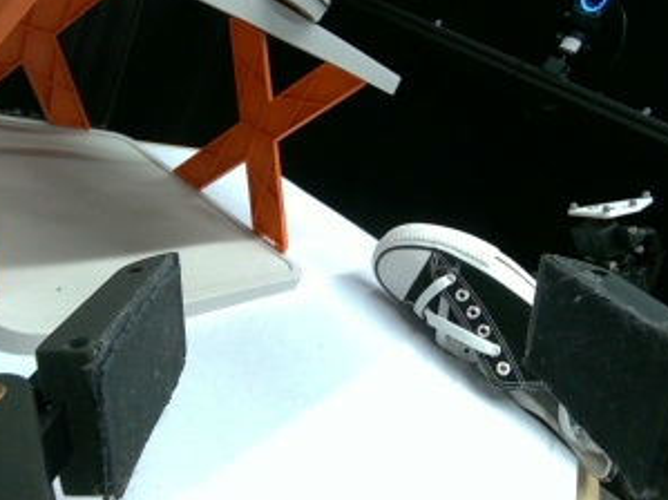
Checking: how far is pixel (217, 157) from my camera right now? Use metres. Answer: 0.429 metres
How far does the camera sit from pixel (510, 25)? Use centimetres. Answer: 126.3 centimetres
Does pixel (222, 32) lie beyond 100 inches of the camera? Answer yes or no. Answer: no
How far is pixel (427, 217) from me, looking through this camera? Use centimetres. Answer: 142.0 centimetres
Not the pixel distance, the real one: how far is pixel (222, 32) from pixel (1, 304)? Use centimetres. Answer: 164.6 centimetres
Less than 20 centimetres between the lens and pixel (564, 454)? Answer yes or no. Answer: no
